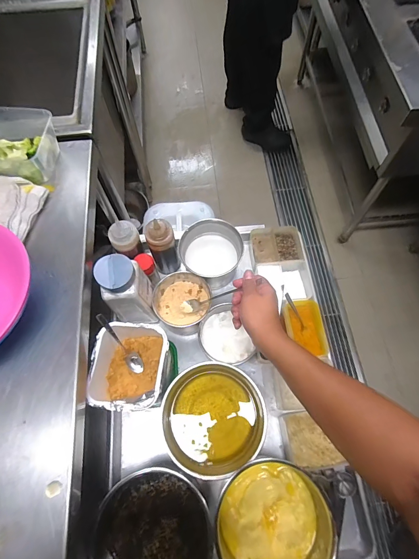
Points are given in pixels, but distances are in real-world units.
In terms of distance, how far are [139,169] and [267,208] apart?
663 millimetres

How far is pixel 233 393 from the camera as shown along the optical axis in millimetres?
613

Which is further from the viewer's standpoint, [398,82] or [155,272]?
[398,82]

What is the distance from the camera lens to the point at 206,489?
22.71 inches

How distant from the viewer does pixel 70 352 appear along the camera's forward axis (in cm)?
45.2

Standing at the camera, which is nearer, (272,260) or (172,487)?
(172,487)

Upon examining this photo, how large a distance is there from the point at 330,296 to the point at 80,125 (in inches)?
47.35

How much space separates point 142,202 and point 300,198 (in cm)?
81.3

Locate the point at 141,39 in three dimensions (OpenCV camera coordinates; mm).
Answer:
(-464, -1635, 2101)

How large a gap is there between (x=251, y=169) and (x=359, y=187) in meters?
0.59

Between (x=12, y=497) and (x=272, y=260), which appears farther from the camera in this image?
(x=272, y=260)

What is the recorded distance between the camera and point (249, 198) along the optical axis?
162.0 centimetres

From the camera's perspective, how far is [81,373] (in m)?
0.46

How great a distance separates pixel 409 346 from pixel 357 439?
1.03 m

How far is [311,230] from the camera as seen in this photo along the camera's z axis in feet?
5.07

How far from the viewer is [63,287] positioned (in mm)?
483

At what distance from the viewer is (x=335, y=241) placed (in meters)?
1.51

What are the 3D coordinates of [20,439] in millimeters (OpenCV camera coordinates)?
(-249, 211, 406)

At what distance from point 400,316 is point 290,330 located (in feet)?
2.85

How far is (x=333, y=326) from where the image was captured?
136.3cm

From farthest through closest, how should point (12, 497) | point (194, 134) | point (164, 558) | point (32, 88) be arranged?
point (194, 134)
point (32, 88)
point (164, 558)
point (12, 497)

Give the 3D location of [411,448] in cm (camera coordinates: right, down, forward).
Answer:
(21.9, 18.3, 33.5)

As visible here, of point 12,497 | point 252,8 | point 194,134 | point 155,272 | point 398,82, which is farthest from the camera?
point 194,134
